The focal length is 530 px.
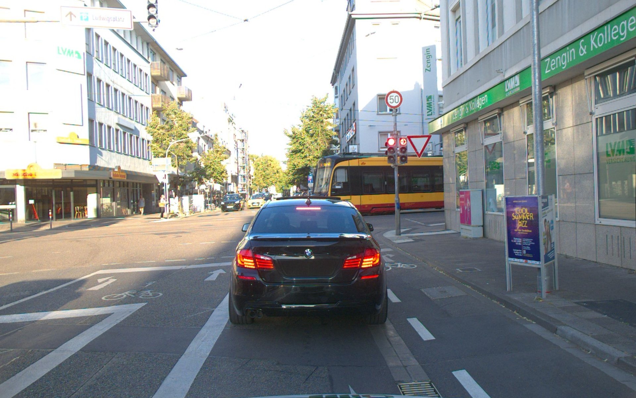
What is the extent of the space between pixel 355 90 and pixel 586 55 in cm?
4091

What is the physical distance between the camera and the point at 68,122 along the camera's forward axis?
1372 inches

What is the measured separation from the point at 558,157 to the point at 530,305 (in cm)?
528

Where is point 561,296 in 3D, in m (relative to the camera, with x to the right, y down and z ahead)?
(3.05, 1.22, 6.85)

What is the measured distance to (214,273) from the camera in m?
10.6

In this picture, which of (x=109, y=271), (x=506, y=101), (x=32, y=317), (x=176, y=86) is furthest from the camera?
(x=176, y=86)

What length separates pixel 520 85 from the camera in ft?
37.5

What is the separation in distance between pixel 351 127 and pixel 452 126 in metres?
36.8

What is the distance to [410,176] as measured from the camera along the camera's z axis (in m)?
32.5

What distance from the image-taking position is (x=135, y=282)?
9.71m

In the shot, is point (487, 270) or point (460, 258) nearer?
point (487, 270)

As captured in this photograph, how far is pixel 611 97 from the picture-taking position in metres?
9.45

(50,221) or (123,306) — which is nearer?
(123,306)

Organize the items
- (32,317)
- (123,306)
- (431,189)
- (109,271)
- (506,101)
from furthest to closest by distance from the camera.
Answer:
(431,189), (506,101), (109,271), (123,306), (32,317)

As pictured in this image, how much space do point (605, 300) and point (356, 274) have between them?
3135 millimetres

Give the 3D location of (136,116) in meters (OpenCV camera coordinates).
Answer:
(-16.87, -6.80, 48.45)

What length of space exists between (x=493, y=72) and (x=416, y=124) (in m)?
33.0

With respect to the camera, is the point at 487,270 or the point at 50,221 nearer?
the point at 487,270

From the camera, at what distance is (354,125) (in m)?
49.5

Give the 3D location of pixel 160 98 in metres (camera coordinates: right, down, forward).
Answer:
(-16.24, -9.21, 53.24)

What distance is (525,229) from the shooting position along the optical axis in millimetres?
7187

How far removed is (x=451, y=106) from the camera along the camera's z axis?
18054 mm

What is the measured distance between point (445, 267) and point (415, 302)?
270cm
